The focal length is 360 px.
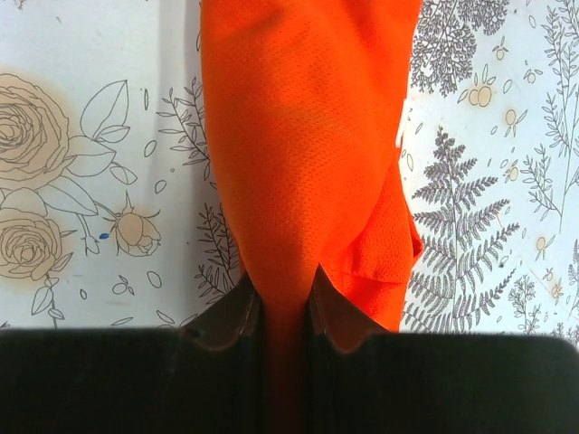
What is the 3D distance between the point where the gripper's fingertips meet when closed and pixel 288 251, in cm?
4.4

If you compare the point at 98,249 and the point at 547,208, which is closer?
the point at 98,249

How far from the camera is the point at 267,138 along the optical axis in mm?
108

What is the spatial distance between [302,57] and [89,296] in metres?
0.122

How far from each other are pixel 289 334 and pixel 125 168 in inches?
3.60

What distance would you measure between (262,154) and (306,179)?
0.050 ft

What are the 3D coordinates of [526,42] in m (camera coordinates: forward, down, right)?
(0.200, -0.102, 0.135)

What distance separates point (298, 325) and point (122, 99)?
107 mm

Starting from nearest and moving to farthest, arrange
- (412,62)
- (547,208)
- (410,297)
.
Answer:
(412,62) → (410,297) → (547,208)

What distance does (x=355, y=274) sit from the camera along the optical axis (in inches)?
6.54

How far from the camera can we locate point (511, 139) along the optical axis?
0.209 meters

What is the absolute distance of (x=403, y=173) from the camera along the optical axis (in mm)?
186

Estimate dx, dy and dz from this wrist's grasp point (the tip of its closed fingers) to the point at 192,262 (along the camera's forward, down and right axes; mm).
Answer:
(6, -1, -41)

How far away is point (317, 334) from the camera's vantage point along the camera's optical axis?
72 millimetres

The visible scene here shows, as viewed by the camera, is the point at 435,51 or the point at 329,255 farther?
the point at 435,51

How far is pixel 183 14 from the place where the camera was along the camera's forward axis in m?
0.138

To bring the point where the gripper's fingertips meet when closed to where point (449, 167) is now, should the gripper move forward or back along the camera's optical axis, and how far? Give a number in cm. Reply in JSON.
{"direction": "forward", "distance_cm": 4.6}

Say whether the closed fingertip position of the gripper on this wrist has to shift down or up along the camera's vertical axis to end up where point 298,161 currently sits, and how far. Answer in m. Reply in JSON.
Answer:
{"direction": "up", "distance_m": 0.037}

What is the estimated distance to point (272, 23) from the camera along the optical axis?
0.109 metres

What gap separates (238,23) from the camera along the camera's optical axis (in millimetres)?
110

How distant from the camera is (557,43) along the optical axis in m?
0.209

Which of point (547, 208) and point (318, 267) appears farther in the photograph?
point (547, 208)

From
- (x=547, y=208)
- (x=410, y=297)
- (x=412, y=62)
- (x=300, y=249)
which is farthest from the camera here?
(x=547, y=208)

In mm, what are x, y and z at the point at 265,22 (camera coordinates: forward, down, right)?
(109, -61, -8)

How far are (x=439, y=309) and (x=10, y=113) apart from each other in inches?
8.87

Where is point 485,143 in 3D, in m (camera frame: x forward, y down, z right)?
(0.202, -0.044, 0.112)

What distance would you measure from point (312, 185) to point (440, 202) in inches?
4.58
